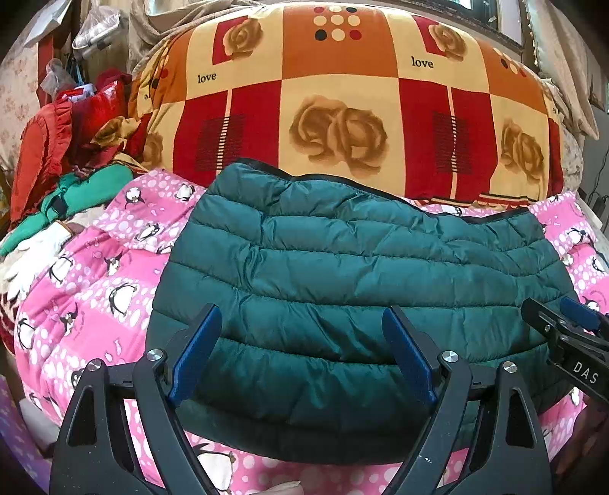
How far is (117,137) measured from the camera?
1.403 feet

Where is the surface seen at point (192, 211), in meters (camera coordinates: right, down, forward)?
(-0.104, -0.037, 0.206)

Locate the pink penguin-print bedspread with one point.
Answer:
[88, 289]

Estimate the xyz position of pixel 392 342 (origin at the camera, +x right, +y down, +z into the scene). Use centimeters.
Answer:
(4.4, 4.5, 10.2)

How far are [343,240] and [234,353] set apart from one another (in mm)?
113

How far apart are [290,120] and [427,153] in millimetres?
296

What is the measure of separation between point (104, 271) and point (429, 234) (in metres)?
0.466

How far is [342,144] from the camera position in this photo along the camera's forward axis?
1.427ft

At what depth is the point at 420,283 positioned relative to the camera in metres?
0.146

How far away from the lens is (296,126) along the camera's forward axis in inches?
17.32

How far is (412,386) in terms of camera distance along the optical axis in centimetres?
7.5

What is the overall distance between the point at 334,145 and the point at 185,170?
345mm

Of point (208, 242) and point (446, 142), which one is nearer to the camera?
point (208, 242)

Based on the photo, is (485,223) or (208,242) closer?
(208,242)

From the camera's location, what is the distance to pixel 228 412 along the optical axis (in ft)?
0.354

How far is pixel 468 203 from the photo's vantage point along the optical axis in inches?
16.51

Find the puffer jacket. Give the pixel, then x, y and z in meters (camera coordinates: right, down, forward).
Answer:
(362,282), at (0.040, 0.022, 0.152)

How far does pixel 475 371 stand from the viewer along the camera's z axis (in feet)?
0.204

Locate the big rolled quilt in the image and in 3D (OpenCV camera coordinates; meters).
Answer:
(343,103), at (0.086, -0.303, 0.414)

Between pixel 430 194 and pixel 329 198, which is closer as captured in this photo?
pixel 329 198
